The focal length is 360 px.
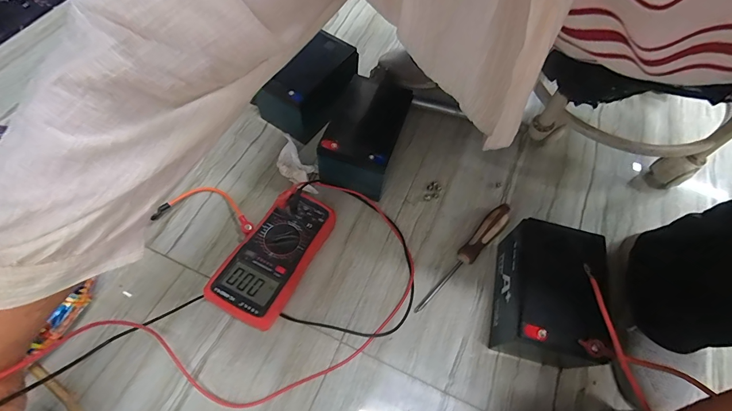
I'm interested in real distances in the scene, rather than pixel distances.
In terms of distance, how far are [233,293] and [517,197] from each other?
46.4 centimetres

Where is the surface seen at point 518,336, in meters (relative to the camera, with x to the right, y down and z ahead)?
(0.171, 0.147, 0.400)

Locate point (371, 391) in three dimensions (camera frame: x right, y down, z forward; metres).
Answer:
(0.007, 0.236, 0.451)

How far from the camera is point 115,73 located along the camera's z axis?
188mm

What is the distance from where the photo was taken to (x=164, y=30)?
182 millimetres

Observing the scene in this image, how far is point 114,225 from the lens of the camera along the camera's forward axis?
233mm

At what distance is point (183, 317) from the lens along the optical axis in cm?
47.9

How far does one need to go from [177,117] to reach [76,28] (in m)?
0.061

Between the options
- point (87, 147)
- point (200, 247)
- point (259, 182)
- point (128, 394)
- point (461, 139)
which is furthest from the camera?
point (461, 139)

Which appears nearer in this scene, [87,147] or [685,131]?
[87,147]

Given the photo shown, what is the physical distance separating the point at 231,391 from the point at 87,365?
0.184 meters

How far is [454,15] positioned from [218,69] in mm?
162

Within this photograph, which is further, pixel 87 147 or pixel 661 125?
pixel 661 125

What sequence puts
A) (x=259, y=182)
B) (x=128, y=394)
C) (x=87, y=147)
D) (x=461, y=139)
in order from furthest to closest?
1. (x=461, y=139)
2. (x=259, y=182)
3. (x=128, y=394)
4. (x=87, y=147)

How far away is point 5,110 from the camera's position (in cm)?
62.1

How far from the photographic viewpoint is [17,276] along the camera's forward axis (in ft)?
0.722

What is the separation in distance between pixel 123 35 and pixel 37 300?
184 mm

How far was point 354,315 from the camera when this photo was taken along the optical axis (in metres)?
0.492

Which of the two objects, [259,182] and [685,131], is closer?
[259,182]

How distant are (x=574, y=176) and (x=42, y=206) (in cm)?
69.6

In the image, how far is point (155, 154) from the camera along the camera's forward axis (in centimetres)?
21.4

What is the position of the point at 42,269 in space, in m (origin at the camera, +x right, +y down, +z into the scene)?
(-0.204, 0.040, 0.224)

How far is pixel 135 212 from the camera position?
23.9 cm
